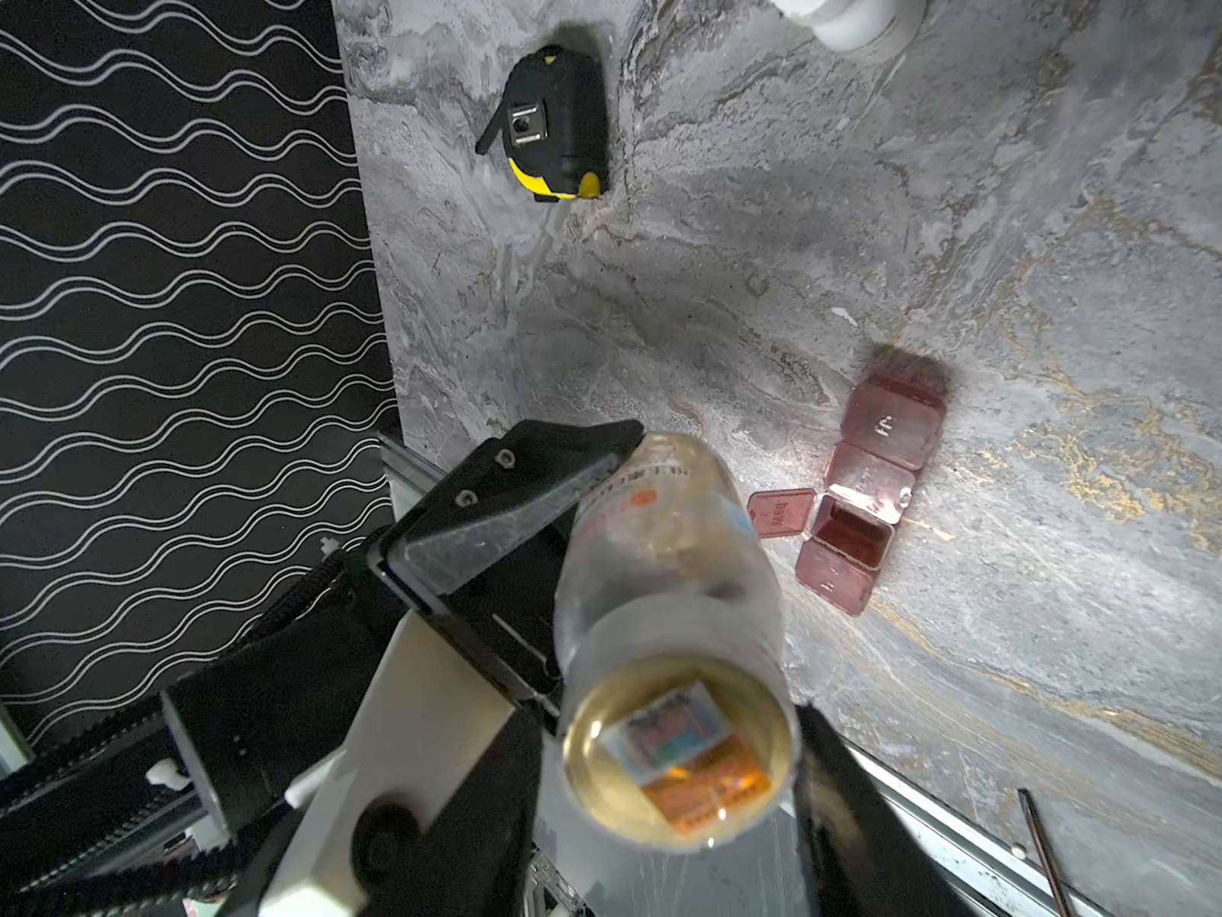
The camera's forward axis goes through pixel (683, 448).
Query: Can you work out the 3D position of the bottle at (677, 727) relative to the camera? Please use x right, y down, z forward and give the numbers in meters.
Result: (0.002, 0.041, 0.079)
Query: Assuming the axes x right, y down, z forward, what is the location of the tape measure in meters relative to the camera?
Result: (-0.067, -0.176, 0.296)
